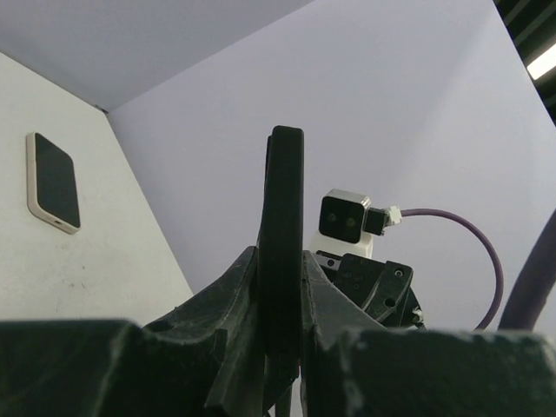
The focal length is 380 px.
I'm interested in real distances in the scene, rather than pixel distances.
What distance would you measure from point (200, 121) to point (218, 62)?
15.1cm

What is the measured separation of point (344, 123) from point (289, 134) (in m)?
0.770

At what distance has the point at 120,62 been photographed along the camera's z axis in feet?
2.554

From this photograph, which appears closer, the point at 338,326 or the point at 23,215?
the point at 338,326

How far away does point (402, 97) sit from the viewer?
856 millimetres

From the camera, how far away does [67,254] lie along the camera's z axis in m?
0.485

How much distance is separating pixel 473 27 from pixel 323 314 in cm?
100.6

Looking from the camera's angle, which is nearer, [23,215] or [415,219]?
[23,215]

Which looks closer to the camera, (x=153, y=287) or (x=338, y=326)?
(x=338, y=326)

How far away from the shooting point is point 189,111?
898 mm

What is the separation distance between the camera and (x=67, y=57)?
70.3 cm

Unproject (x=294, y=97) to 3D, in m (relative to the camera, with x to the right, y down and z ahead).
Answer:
(0.040, -0.258, 0.877)

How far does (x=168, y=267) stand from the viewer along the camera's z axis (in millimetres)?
758

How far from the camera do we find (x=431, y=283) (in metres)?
0.823

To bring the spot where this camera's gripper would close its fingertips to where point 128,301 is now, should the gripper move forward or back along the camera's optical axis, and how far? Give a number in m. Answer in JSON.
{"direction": "forward", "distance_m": 0.408}

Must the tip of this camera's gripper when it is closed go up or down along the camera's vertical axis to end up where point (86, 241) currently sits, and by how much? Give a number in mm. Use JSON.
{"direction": "down", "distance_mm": 27}

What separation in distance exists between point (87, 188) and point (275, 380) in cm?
60.4

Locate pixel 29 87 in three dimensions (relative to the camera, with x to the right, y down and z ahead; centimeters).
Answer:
(-39.5, -19.2, 61.1)

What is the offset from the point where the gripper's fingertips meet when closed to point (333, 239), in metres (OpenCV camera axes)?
(0.051, 0.011, 0.207)

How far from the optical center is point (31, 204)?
1.518 ft

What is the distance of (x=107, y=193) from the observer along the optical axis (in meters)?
0.671

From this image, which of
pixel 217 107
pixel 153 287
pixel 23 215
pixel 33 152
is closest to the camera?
pixel 23 215

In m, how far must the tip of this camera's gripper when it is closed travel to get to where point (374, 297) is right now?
0.155

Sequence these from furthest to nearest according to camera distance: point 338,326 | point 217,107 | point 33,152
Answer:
point 217,107, point 33,152, point 338,326

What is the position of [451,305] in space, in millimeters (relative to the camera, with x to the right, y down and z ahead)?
(389, 217, 821)

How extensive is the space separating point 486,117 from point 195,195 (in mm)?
691

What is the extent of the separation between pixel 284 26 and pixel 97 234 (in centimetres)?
64.3
